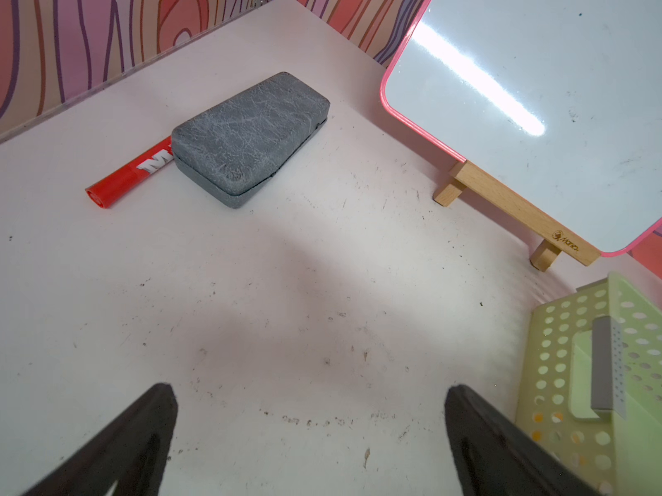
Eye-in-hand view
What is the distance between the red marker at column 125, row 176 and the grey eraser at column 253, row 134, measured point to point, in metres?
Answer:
0.102 metres or so.
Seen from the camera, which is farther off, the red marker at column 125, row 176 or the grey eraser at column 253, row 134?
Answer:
My answer is the grey eraser.
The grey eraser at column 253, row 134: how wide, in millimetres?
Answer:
Probably around 73 millimetres.
